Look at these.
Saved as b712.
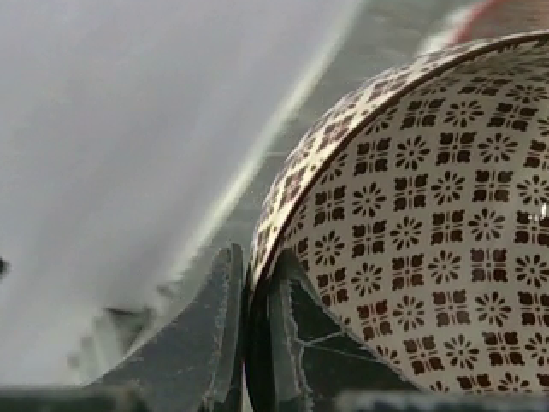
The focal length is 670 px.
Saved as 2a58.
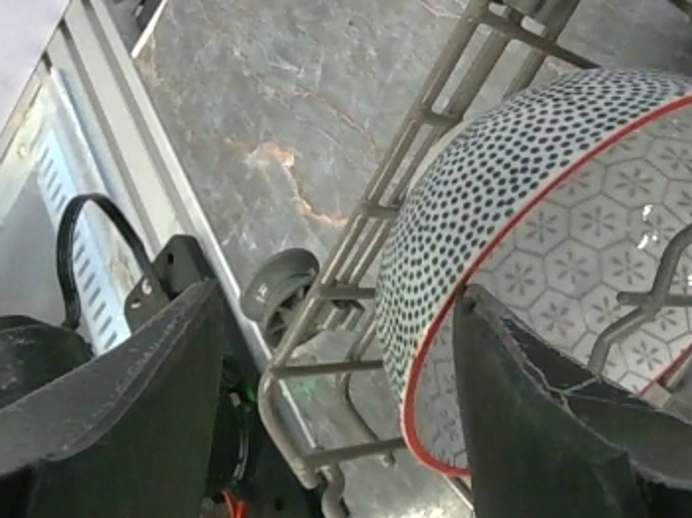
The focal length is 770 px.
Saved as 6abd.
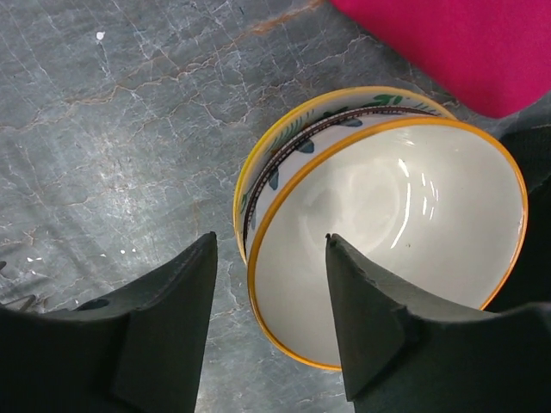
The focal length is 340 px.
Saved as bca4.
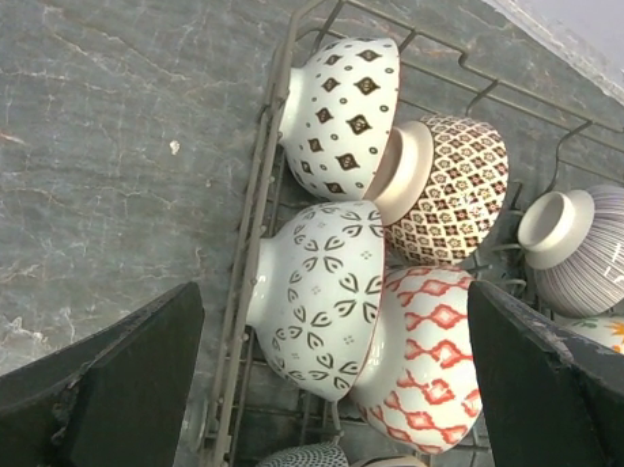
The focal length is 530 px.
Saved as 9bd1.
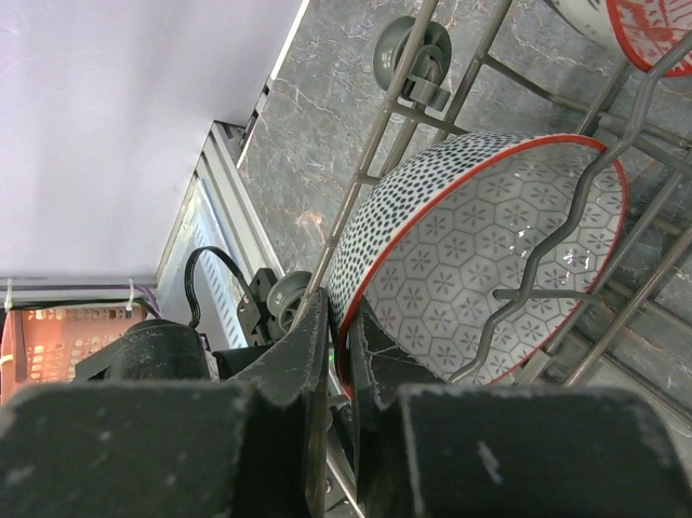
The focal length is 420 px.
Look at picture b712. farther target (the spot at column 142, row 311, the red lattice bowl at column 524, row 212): The spot at column 142, row 311.
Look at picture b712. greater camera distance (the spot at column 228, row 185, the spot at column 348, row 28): The spot at column 228, row 185.
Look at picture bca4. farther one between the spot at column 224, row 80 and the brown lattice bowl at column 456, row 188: The spot at column 224, row 80.
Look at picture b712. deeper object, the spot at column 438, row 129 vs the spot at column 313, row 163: The spot at column 438, row 129.
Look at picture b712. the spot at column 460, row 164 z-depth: 0.180 m.
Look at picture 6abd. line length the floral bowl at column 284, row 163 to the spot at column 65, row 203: 0.157 m.
